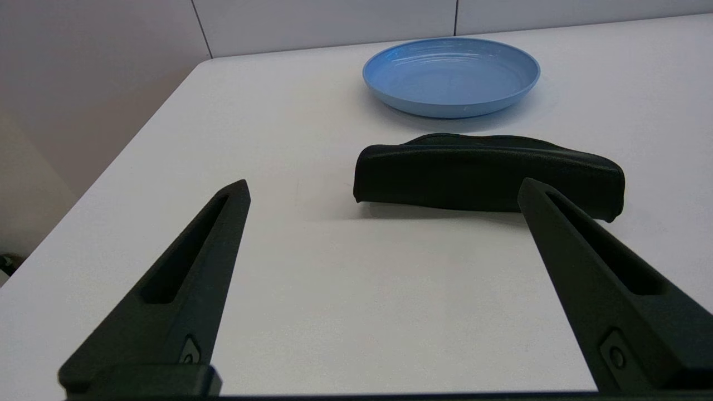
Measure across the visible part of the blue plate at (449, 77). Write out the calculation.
Actual span ≈ 19.4 cm
Edge pixels: (366, 83), (539, 72)
Span in the image = √((539 − 366)² + (83 − 72)²) = 173 px
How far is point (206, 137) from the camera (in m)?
0.398
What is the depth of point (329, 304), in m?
0.226
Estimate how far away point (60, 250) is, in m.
0.283
